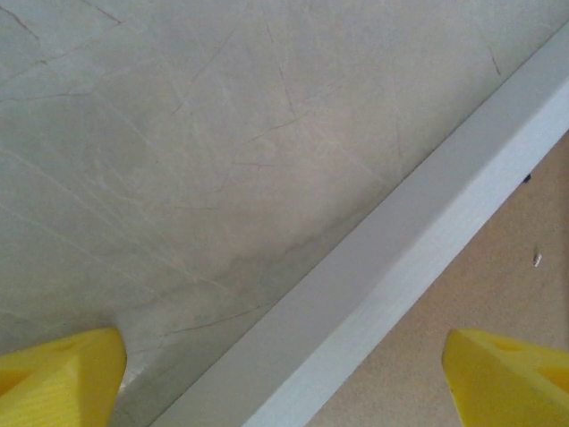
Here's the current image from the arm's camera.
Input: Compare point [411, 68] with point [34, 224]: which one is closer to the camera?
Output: point [34, 224]
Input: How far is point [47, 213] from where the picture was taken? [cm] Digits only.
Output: 7.9
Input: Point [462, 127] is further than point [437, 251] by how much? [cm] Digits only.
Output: 2.8
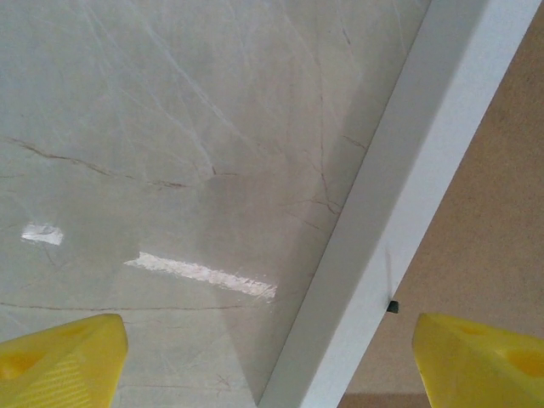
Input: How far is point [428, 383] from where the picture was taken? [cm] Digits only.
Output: 8.6
